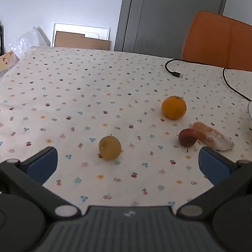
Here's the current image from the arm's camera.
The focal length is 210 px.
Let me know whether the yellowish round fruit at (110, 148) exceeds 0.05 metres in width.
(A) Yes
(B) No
B
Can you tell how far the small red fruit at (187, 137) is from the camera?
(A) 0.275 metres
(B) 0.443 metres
A
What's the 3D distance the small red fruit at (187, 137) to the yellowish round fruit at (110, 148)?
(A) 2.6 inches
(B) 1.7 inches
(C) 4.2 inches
C
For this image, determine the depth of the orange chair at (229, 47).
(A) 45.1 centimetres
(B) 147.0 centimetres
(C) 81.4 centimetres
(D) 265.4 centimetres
C
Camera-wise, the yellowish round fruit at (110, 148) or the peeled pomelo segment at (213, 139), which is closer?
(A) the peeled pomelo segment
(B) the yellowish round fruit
B
